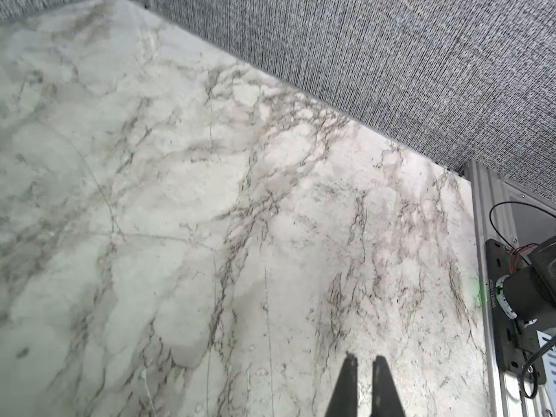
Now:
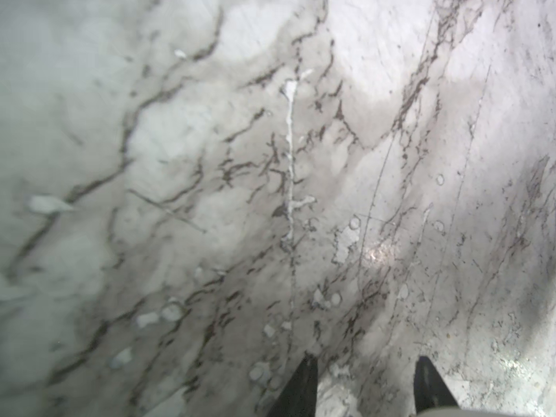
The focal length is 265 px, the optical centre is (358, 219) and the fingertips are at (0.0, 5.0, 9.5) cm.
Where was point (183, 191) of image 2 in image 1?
out of view
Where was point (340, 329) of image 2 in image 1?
out of view
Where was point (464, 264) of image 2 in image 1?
[293, 379]
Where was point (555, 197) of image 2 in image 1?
[360, 288]
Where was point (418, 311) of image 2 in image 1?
out of view
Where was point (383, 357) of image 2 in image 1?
out of view
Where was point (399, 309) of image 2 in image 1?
out of view
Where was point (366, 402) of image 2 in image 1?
out of view
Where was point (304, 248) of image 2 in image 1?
out of view
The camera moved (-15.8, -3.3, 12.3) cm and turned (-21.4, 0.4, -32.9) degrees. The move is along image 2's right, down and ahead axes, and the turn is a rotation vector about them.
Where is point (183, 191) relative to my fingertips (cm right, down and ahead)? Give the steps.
In image 1: out of view, so can't triangulate
Depth by eye ≈ 7.3 cm
Right of the camera = (x − centre x) × depth ÷ focal length = (183 − 358) × 7.3 ÷ 265 = -4.8 cm
Down from the camera = (y − centre y) × depth ÷ focal length = (191 − 219) × 7.3 ÷ 265 = -0.8 cm
From the fingertips = (right, down, depth) − fingertips = (-4.8, -0.8, 7.3) − (0.0, 5.0, 9.5) = (-4.8, -5.8, -2.2) cm
Between the fingers? no
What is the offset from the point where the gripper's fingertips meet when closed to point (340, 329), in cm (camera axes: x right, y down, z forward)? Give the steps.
In image 1: out of view, so can't triangulate
Depth by eye ≈ 10.2 cm
Right of the camera ≈ -0.7 cm
Down from the camera ≈ 4.0 cm
From the fingertips = (right, down, depth) − fingertips = (-0.7, 4.0, 10.2) − (0.0, 5.0, 9.5) = (-0.7, -1.0, 0.7) cm
Between the fingers? maybe
